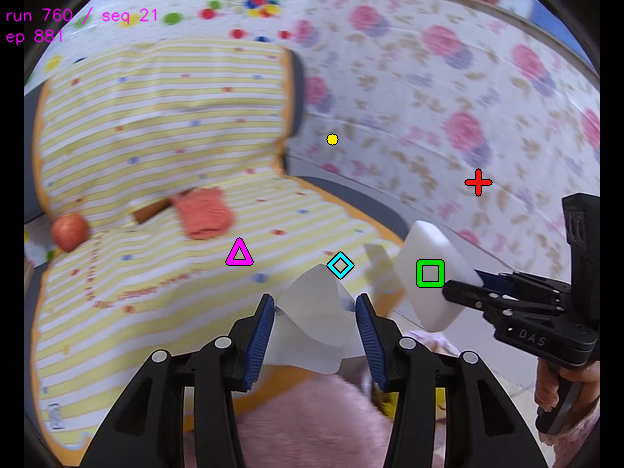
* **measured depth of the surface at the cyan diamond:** 28.2 centimetres
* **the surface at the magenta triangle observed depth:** 27.1 centimetres
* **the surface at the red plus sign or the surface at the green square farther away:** the surface at the red plus sign
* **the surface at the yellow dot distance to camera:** 68.4 centimetres
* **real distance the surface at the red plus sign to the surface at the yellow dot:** 47.9 centimetres
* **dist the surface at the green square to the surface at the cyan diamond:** 12.2 centimetres
